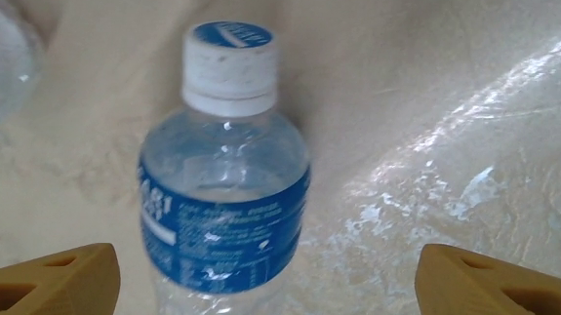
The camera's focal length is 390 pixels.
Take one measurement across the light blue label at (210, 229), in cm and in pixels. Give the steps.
Real size ≈ 5.7 cm
Edge pixels: (142, 226), (299, 233)
Apparent size = sqrt((299 - 142)^2 + (233 - 226)^2) = 157 px
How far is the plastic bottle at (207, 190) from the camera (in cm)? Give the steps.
Real size ≈ 5.6 cm
Edge pixels: (140, 190), (305, 190)
Apparent size = 305 - 140 = 165 px
Distance from the camera = focal length * real size / apparent size = 390 * 5.6 / 165 = 13.2 cm
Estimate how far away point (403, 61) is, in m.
0.138
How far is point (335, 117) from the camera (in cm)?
15.8
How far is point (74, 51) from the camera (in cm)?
18.7
